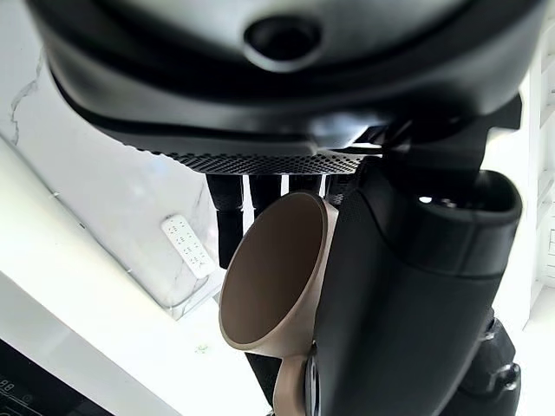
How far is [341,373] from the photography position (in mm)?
74

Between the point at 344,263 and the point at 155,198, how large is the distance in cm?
74.4

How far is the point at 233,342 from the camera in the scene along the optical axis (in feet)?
0.38

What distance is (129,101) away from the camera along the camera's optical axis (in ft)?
0.19

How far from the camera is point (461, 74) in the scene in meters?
0.05

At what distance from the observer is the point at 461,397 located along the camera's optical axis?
155 millimetres

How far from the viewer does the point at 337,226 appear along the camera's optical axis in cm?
7.8

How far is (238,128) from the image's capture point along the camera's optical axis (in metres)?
0.06

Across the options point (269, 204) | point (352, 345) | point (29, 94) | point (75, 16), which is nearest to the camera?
point (75, 16)

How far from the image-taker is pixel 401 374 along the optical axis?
0.07 m

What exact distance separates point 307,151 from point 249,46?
0.03 metres

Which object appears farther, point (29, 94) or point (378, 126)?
point (29, 94)

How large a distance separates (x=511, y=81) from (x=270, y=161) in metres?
0.07

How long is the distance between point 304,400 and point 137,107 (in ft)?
0.35

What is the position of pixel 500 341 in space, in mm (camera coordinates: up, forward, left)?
(-70, 149, -121)

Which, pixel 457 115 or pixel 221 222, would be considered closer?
pixel 457 115

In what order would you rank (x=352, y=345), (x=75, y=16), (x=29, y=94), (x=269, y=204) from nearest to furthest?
(x=75, y=16) < (x=352, y=345) < (x=269, y=204) < (x=29, y=94)

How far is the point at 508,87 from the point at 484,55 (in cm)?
1.1

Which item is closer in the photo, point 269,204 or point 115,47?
point 115,47

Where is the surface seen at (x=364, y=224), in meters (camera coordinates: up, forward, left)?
(-0.002, 0.066, -0.019)

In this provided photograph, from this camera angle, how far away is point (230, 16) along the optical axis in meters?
0.04

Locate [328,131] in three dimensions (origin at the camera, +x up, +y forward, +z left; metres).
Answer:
(0.021, 0.061, -0.009)

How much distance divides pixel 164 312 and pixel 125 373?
36.4cm
